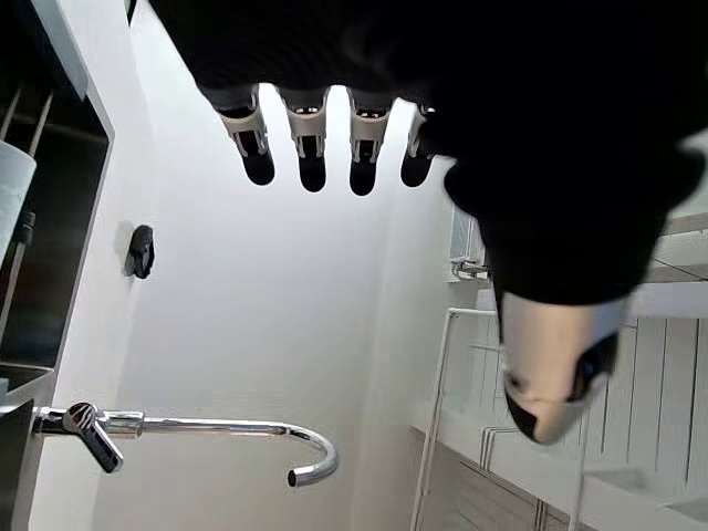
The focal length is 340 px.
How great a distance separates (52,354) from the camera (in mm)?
448

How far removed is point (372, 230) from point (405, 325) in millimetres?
530

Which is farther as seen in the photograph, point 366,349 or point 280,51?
point 366,349

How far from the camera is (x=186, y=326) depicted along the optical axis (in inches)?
50.81

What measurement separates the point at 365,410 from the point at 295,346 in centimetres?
48.3

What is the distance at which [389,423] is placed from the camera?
5.719 feet

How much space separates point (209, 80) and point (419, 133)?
48 mm

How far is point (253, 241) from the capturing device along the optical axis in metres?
1.463

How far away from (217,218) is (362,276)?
2.309ft

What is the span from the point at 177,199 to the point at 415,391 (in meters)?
1.425

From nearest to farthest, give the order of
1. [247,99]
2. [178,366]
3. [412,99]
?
1. [412,99]
2. [247,99]
3. [178,366]

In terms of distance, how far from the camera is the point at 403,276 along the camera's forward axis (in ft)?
6.038

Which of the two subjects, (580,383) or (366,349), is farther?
(366,349)

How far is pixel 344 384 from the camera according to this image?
1.627 m

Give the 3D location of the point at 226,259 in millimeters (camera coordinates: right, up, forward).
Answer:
(-547, 101, 1397)

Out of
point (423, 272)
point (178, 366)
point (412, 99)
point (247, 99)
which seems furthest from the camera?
point (423, 272)

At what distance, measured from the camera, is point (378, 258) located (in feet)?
5.816

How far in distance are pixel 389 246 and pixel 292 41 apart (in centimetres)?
175.9

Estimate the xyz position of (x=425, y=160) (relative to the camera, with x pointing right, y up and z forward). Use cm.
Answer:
(3.1, 6.1, 17.1)

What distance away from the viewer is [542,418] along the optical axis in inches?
3.15

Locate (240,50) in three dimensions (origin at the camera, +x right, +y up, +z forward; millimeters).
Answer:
(-23, 44, 66)

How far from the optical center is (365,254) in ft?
5.684

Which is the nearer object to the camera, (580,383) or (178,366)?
(580,383)
